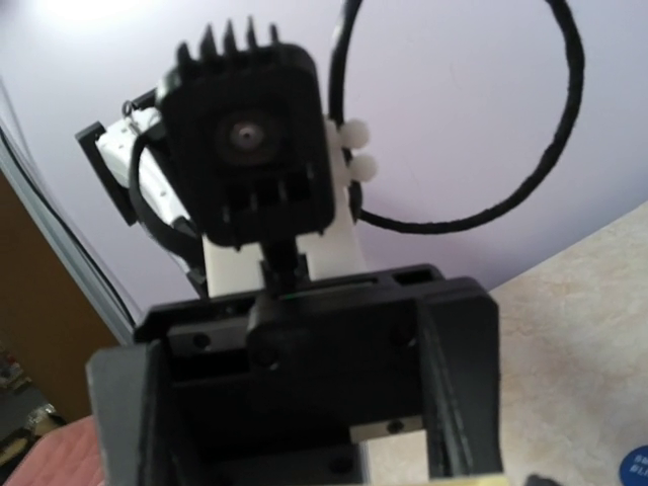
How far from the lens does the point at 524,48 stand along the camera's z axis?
26.18 inches

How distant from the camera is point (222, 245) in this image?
0.13m

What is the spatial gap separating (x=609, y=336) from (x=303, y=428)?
1.535ft

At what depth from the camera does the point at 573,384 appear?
475 mm

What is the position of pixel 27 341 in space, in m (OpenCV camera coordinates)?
(-1.000, 0.338, 1.618)

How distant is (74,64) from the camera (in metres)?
0.66

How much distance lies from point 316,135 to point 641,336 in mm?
502

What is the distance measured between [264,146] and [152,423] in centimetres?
7.2

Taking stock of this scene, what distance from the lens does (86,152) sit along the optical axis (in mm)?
435

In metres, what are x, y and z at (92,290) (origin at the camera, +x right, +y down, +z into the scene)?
(-0.360, 0.074, 0.781)

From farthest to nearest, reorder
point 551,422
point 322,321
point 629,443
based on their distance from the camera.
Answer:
point 551,422, point 629,443, point 322,321

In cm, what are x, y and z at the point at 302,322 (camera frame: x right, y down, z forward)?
(-0.5, 2.2, 14.1)

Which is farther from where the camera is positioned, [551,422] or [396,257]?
[396,257]

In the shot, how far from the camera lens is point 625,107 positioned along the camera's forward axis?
691 millimetres

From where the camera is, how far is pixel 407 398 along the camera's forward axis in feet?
0.51

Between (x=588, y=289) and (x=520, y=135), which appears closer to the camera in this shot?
(x=588, y=289)

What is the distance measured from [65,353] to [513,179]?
1.54 m

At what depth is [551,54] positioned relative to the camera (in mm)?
667

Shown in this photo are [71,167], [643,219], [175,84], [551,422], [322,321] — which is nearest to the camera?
[175,84]

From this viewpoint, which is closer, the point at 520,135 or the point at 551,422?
the point at 551,422

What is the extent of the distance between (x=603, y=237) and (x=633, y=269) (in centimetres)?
10.9

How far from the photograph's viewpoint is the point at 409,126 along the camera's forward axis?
694 millimetres

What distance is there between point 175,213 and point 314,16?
16.72 inches
